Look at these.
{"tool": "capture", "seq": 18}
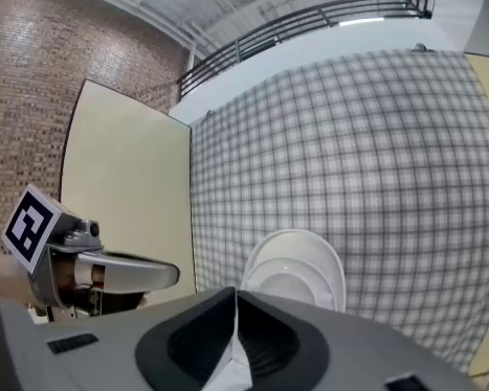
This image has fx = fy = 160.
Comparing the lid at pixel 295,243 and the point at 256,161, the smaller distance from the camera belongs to the lid at pixel 295,243.
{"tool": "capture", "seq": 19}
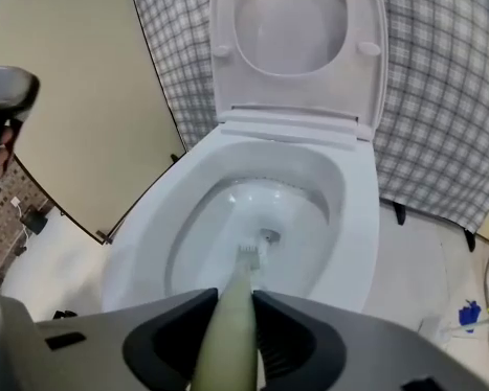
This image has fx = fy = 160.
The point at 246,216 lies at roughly 41.2 centimeters from the camera.
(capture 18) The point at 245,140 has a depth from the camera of 86.4 centimeters.
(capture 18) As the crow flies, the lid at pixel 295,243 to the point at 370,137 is 52.4 centimeters.
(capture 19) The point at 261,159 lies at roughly 37.0 centimeters from the camera.
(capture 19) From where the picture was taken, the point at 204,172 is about 31.9 centimeters away.
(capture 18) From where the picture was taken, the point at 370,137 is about 53.9 centimeters away.
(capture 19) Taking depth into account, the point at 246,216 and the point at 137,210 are 26.3 centimeters apart.
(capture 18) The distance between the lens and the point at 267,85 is 77.7 centimeters.
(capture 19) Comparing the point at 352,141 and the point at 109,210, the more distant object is the point at 109,210.
